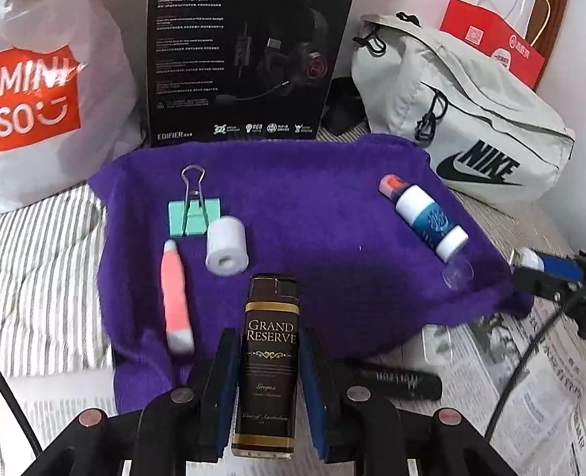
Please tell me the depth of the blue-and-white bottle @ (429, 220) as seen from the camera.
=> The blue-and-white bottle @ (429, 220) sits about 10.6 inches away.
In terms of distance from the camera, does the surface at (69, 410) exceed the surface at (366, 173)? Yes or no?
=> No.
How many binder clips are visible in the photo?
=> There is one binder clip.
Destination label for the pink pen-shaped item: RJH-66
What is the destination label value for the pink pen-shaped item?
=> The destination label value is RJH-66.
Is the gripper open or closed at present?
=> Closed around an object
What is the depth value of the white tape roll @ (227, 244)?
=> I'd estimate 7.9 inches.
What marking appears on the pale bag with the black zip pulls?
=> It bears the word NIKE and a black swoosh logo.
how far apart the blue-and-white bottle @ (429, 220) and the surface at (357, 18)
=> They're about 12.6 inches apart.
